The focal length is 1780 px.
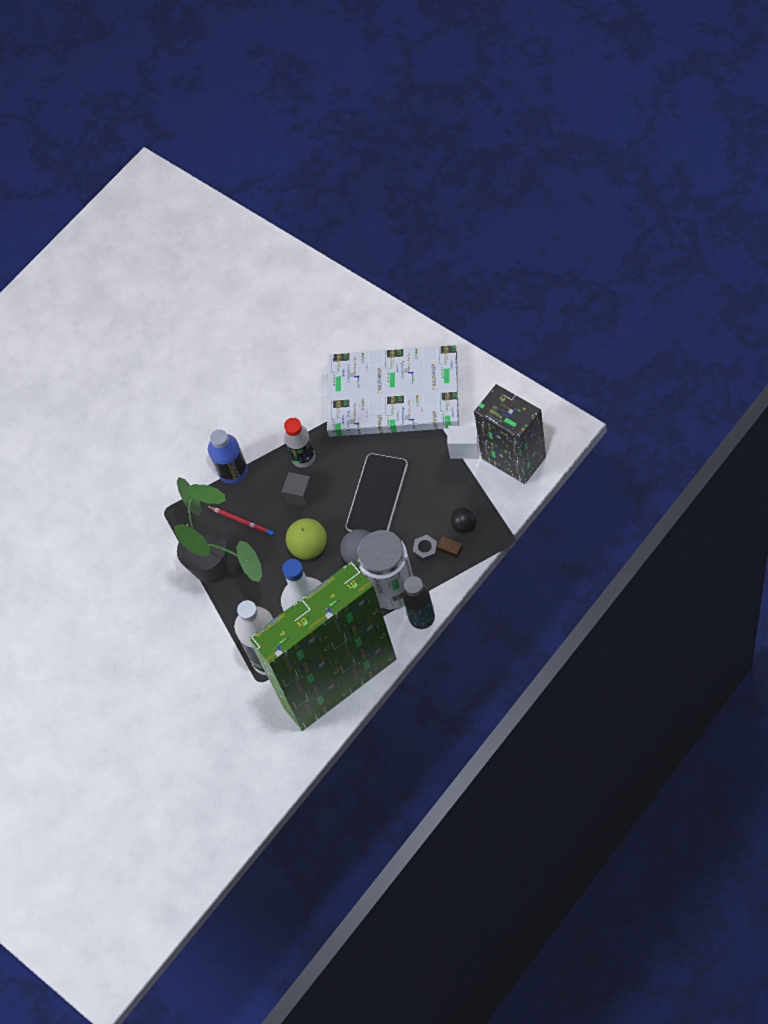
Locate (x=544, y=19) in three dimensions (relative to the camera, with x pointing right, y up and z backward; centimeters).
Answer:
(39.9, 122.3, -443.3)

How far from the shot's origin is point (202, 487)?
112.20 inches

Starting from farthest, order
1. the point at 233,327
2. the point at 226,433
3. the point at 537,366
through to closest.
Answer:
the point at 537,366, the point at 233,327, the point at 226,433

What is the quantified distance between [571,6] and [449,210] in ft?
2.21

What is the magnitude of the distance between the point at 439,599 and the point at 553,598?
2.444 feet

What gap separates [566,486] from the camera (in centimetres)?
382.9

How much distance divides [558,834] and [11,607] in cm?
102.1

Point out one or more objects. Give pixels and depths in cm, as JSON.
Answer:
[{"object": "book", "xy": [392, 390], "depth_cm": 318.9}, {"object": "jar", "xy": [385, 566], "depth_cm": 289.0}]

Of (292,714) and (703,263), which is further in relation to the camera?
(703,263)

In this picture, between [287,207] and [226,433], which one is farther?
[287,207]

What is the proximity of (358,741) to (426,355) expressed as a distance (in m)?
0.86

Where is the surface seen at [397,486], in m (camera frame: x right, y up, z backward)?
(0.024, 0.045, -3.115)

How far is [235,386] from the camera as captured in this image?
3264 millimetres

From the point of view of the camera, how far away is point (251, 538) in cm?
311.5

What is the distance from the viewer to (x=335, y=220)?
423.3 centimetres

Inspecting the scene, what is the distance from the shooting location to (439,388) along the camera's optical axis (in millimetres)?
3179

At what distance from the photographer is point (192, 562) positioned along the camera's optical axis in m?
3.02

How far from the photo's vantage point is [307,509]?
3.13 meters
